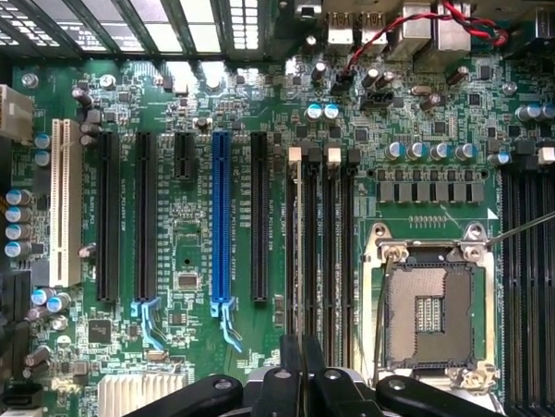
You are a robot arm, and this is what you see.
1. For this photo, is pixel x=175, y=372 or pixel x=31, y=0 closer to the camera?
Pixel x=31, y=0.
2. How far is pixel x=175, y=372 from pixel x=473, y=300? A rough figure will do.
Approx. 17 cm.
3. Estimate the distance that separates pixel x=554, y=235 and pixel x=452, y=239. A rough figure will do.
Approx. 6 cm.
